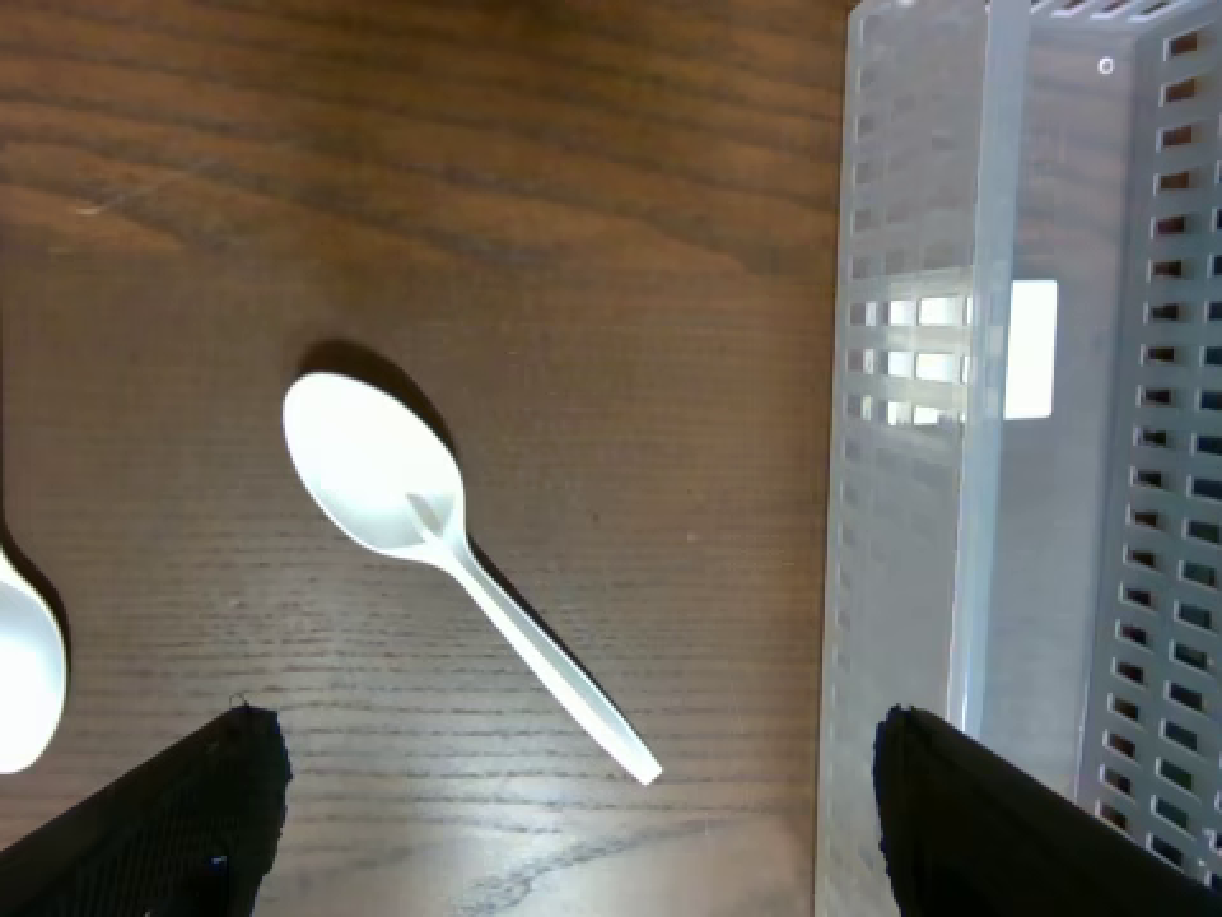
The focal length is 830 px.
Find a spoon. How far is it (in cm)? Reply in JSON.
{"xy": [375, 462], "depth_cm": 23.5}
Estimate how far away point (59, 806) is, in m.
0.243
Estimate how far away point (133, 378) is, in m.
0.229
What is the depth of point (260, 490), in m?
0.239
